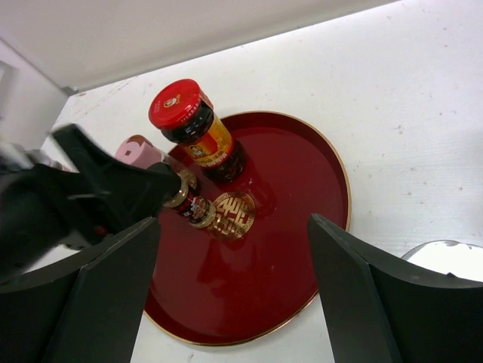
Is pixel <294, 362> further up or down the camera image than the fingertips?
down

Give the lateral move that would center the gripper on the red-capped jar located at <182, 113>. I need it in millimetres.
56 to the left

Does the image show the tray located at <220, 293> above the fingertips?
no

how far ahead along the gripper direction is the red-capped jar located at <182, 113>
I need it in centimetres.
17.0

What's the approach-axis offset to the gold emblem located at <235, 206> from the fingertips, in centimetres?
14.5

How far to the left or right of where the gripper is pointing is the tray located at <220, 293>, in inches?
0.8 to the left

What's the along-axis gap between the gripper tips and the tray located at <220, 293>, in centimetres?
4.2

